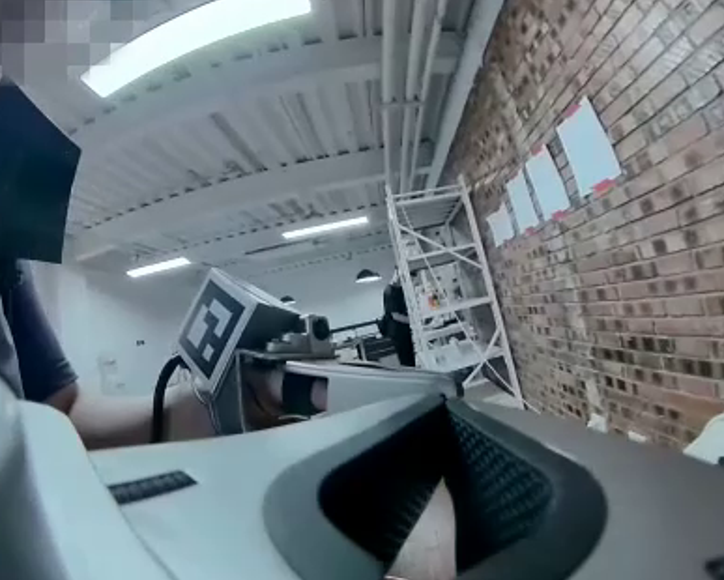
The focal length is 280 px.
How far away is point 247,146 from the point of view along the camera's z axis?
8.980 ft

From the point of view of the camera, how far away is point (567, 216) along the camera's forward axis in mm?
865

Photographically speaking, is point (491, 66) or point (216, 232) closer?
point (491, 66)

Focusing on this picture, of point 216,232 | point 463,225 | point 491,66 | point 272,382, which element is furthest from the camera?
point 216,232

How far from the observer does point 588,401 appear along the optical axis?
971mm

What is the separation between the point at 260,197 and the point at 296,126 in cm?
100.2

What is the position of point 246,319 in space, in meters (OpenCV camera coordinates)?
(-0.071, 0.018, 0.178)

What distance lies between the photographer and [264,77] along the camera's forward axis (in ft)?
5.310

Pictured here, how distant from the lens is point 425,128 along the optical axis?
2.617m

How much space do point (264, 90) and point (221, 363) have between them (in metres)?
2.096

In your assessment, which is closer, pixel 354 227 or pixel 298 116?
pixel 298 116

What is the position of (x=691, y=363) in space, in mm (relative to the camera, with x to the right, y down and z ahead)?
(849, 248, 427)

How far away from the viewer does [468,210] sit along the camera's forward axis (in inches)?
74.74

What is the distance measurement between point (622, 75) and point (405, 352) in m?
2.872

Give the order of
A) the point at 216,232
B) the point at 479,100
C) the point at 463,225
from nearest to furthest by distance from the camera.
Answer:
the point at 479,100, the point at 463,225, the point at 216,232

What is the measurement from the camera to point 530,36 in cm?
71.2

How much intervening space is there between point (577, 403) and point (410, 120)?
7.470ft

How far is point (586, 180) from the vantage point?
707 millimetres

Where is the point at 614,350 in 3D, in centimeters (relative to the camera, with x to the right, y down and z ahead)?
(88.4, 25.9, 75.3)

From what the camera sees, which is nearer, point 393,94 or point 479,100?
point 479,100

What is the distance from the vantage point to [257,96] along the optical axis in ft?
5.581

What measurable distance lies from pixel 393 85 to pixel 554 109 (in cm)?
124.3

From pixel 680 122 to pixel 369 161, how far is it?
309.9 cm
